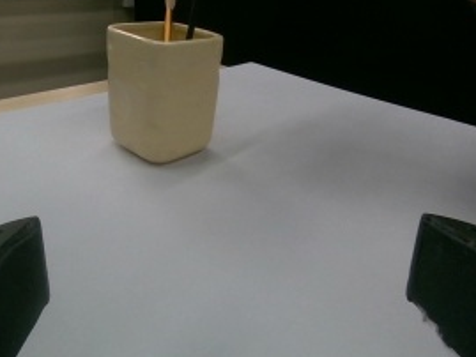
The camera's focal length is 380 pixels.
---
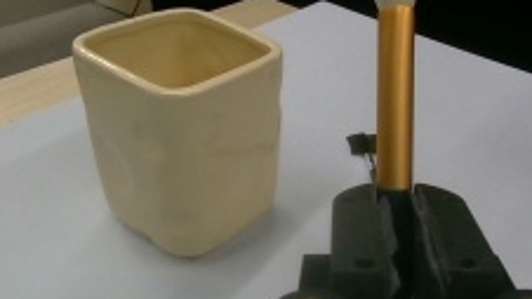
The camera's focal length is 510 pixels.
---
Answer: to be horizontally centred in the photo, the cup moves right.
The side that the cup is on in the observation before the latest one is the left.
